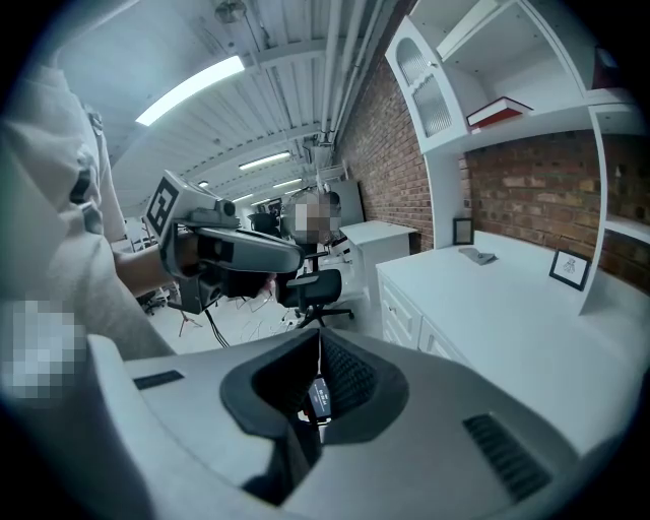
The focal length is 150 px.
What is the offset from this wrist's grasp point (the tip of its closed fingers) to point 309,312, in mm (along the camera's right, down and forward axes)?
(-134, 514, 1388)

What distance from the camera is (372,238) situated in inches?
53.02

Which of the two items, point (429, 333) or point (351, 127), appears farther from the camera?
point (351, 127)

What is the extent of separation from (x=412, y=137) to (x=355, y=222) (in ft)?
6.090

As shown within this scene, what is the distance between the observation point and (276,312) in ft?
6.037

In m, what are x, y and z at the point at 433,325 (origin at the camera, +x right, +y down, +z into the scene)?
(0.293, 0.185, 0.339)

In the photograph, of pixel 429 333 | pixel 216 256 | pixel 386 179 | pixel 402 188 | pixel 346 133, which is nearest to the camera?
pixel 216 256

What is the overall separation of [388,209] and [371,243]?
822mm

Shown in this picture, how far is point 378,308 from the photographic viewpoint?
1.495 metres

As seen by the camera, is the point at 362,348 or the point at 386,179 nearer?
the point at 362,348

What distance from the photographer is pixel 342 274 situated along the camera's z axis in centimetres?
244.7

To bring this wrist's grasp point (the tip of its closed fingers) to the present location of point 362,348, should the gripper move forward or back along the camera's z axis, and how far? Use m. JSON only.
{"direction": "back", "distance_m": 0.029}

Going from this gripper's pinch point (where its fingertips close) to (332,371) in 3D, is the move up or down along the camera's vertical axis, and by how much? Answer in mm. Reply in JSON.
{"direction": "down", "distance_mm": 24}

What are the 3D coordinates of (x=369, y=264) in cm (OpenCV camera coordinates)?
(41.3, 7.6, 134.8)

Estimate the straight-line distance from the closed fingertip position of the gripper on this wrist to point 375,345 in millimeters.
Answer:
46

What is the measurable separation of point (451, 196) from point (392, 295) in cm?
63.3

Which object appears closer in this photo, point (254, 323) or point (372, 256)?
point (372, 256)

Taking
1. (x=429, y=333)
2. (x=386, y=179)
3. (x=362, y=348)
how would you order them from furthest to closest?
(x=386, y=179) → (x=429, y=333) → (x=362, y=348)

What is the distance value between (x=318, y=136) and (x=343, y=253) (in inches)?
102.70

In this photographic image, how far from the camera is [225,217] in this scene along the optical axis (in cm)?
17.5

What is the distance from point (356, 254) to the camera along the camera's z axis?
1.952m

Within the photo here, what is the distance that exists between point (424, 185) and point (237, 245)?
1.404 m

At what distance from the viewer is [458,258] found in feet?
1.909

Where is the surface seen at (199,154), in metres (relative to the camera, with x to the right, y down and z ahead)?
(-2.576, -2.114, 2.338)

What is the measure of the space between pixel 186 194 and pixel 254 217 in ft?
3.654

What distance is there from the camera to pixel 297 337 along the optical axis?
0.299ft

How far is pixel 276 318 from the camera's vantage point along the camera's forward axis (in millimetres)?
1712
